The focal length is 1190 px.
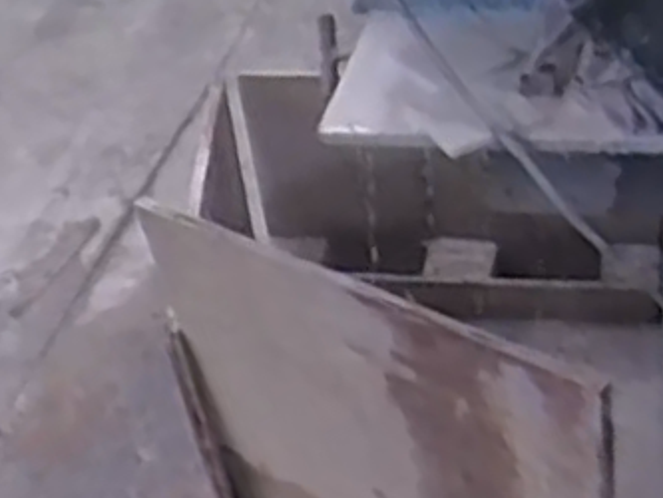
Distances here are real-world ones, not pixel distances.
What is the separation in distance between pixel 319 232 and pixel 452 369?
92.5cm

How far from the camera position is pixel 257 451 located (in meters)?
1.415

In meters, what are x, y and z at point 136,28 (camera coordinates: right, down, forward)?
(-0.443, -0.502, 2.792)

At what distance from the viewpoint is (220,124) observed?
5.813 ft

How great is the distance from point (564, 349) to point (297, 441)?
2.305 feet

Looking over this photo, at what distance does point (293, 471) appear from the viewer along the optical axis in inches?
54.71

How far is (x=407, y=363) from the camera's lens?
1.103m

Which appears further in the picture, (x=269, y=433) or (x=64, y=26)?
(x=64, y=26)

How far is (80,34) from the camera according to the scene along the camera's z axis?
108.23 inches

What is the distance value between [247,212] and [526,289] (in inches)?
18.38

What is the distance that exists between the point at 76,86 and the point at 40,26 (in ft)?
0.564

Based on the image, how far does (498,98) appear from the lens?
3.555 feet

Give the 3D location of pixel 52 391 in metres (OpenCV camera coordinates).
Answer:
(-0.437, 0.225, 1.900)

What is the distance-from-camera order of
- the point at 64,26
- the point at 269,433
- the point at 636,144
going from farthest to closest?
the point at 64,26, the point at 269,433, the point at 636,144

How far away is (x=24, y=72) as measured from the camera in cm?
274.4

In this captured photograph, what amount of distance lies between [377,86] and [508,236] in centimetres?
70.9

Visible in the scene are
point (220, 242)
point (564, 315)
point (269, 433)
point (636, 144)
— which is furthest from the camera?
point (564, 315)

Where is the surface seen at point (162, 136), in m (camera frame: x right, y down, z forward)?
(-0.330, -0.219, 2.380)

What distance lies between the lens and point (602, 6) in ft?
3.055

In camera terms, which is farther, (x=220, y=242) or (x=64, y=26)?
(x=64, y=26)

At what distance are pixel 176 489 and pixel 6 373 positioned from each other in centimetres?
39.8

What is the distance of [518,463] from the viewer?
109.2 cm
